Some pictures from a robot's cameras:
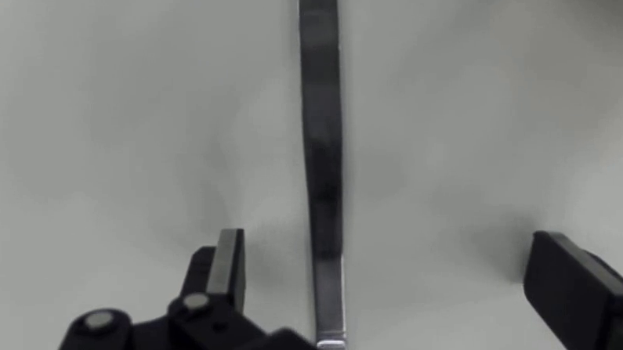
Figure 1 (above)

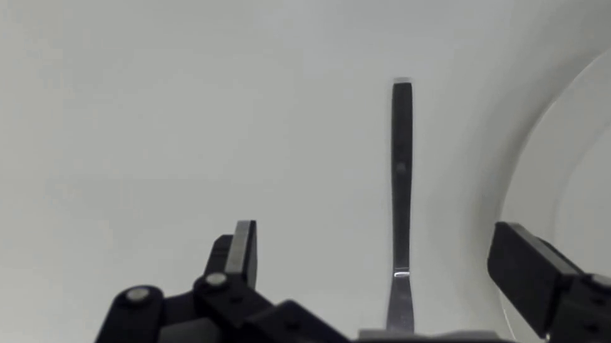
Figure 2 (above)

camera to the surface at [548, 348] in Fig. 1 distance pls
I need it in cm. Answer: 16.8
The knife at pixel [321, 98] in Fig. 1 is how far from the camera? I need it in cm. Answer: 15.1
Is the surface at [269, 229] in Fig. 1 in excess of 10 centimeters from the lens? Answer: Yes
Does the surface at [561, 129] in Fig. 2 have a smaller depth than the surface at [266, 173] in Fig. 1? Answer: No
